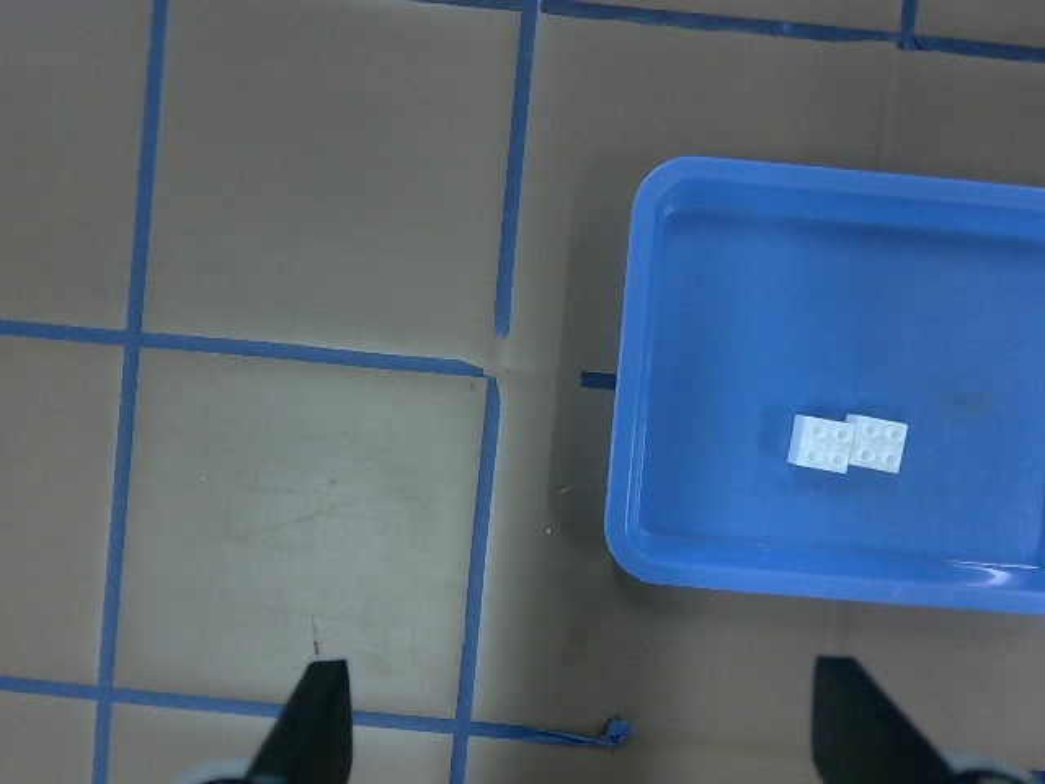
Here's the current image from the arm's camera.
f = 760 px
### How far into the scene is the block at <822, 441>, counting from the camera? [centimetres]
48.0cm

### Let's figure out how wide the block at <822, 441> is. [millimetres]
36mm

